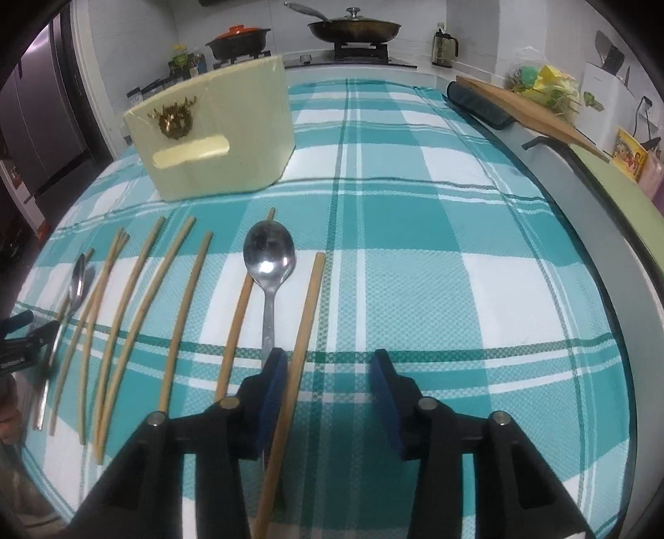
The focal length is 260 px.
How far back is pixel (x=147, y=268) relative to pixel (x=332, y=320), as seen by the camera, in centimetres?
~3.8 cm

How far back is pixel (x=504, y=184) relative to pixel (x=508, y=397), as seen by the camera, in centimetres?
~11.5 cm

How far back is pixel (x=345, y=104) relative to pixel (x=429, y=322), as seen by the camera, in centimetres?
~24.7 cm

